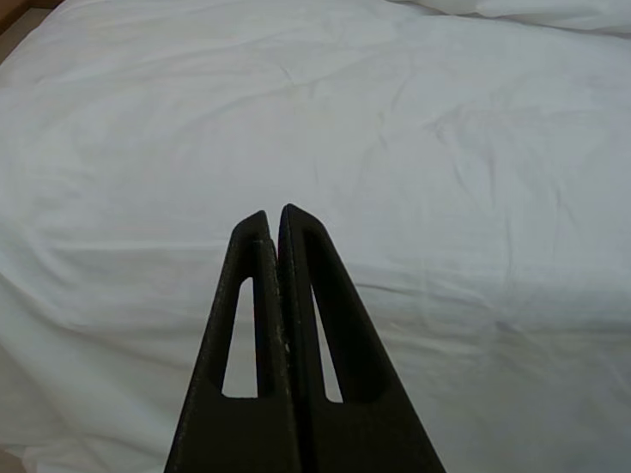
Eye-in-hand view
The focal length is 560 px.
I want to know how far the surface at <203, 113> is from the camera. (Unit: centimeters) Roughly is fine.
40
Looking at this photo, what's the depth of the surface at <350, 170> (centimeters)? Roughly is fine.
38
Compute the depth of the surface at <185, 250> in camera coordinates. (Unit: centimeters) Roughly is fine.
33
Measure how far the surface at <203, 113> and the surface at <382, 195> are from each other. (Unit: centimeters) Roughly is fine.
14
In the actual world, the surface at <185, 250> is how far from the surface at <350, 170> (centimeters)? Roughly is fine.
12
